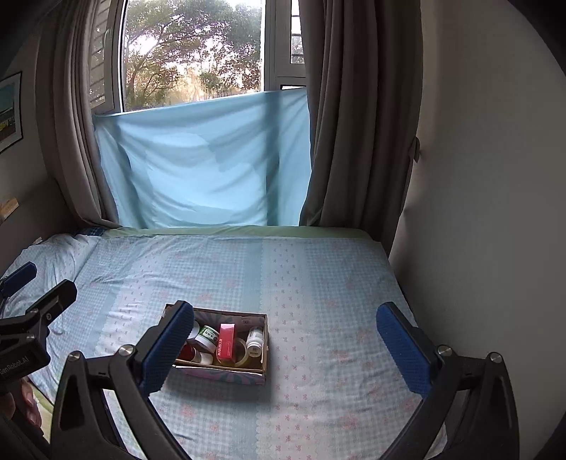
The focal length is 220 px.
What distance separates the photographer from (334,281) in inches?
30.57

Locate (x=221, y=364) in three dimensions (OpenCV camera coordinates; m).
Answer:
(-0.169, 0.332, 0.505)

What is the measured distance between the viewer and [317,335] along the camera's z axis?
2.020ft

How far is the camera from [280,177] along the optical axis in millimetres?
1127

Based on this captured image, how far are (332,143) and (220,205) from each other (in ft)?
2.422

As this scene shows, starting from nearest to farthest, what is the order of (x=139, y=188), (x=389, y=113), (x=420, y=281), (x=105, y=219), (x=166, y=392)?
(x=166, y=392), (x=389, y=113), (x=420, y=281), (x=105, y=219), (x=139, y=188)

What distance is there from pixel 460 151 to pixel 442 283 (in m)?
0.489

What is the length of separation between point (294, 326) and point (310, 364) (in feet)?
0.453

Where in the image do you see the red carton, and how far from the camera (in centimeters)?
[226, 340], 52.0 centimeters

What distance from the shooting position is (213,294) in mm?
730

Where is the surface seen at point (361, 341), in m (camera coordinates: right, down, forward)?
(0.238, 0.306, 0.585)

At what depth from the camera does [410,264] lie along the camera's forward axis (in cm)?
88.5

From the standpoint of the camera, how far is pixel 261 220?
130.3 centimetres

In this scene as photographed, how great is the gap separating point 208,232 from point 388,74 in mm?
1074

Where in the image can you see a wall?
(478,212)

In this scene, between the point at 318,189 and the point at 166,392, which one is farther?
the point at 318,189

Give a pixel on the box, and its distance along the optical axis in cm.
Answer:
(264, 350), 49.1 cm

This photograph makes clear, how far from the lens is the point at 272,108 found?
895 millimetres

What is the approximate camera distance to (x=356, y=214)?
1038mm

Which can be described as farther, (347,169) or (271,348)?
(347,169)
